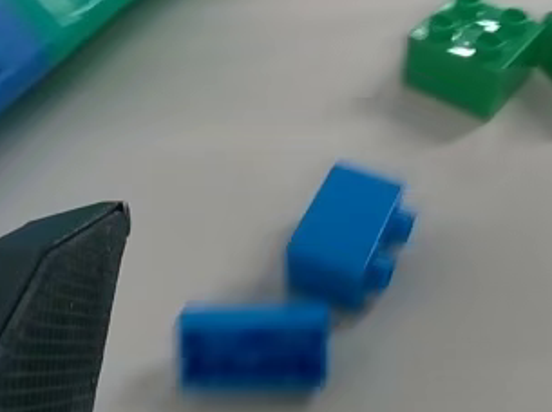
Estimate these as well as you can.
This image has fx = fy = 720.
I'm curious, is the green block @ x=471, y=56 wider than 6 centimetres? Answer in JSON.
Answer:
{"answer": false}
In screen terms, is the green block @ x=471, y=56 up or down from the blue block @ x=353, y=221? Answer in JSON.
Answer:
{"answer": "up"}
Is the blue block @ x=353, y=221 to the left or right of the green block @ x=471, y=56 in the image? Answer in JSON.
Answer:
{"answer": "left"}
